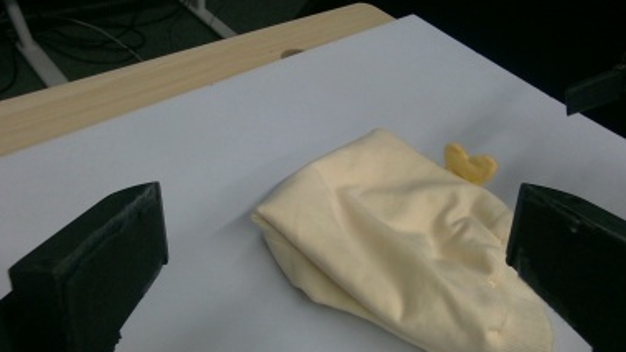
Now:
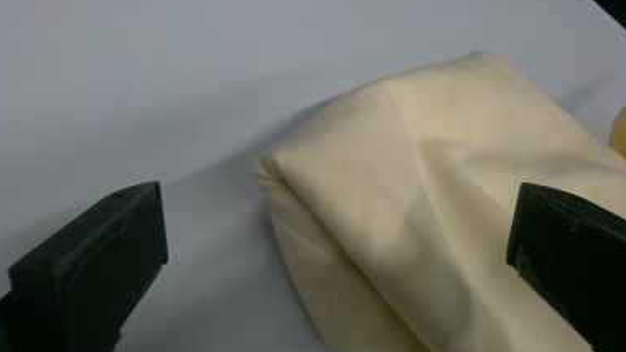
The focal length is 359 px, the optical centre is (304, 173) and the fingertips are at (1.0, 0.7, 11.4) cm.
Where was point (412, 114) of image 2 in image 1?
[329, 176]
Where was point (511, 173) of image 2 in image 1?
[385, 197]
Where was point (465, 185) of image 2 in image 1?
[358, 208]
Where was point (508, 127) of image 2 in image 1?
[387, 170]
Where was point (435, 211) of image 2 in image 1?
[338, 222]
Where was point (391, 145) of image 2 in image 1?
[313, 195]
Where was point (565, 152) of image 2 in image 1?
[420, 178]
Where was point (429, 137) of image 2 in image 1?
[340, 185]
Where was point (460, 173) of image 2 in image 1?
[355, 202]
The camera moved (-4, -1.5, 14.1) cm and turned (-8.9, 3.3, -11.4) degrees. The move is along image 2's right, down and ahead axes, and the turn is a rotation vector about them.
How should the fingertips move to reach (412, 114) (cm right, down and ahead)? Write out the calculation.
In image 1: (329, 176)
Lens distortion: small
With the camera's turn undone = (329, 176) rotated by (8.9, -3.3, 11.4) degrees = (313, 123)
Parallax in x = 313 - 412 = -99 px
Pixels from centre = 313 - 304 = 9 px
Depth = (focal length · move right - pixels from centre · move ahead) / parallax = (359 · (-4) - 9 · 14.1) / (-99) = (-1436 - 126.9) / (-99) = -1562.9 / (-99) = 15.8 cm
Right of the camera = (x - centre x) · depth / focal length = (412 - 304) · 15.8 / 359 = 4.8 cm
Down from the camera = (y - centre y) · depth / focal length = (114 - 173) · 15.8 / 359 = -2.6 cm
From the fingertips = (right, down, depth) - fingertips = (4.8, -2.6, 15.8) - (1.0, 0.7, 11.4) = (3.8, -3.3, 4.4) cm
Between the fingers? no
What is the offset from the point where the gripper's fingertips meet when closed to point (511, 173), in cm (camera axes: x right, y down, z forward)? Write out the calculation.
In image 1: (385, 197)
Lens distortion: small
With the camera's turn undone = (385, 197) rotated by (8.9, -3.3, 11.4) degrees = (363, 155)
Parallax in x = 363 - 511 = -148 px
Pixels from centre = 363 - 304 = 59 px
Depth = (focal length · move right - pixels from centre · move ahead) / parallax = (359 · (-4) - 59 · 14.1) / (-148) = (-1436 - 831.9) / (-148) = -2267.9 / (-148) = 15.3 cm
Right of the camera = (x - centre x) · depth / focal length = (511 - 304) · 15.3 / 359 = 8.8 cm
Down from the camera = (y - centre y) · depth / focal length = (173 - 173) · 15.3 / 359 = 0.0 cm
From the fingertips = (right, down, depth) - fingertips = (8.8, 0.0, 15.3) - (1.0, 0.7, 11.4) = (7.8, -0.7, 3.9) cm
Between the fingers? no
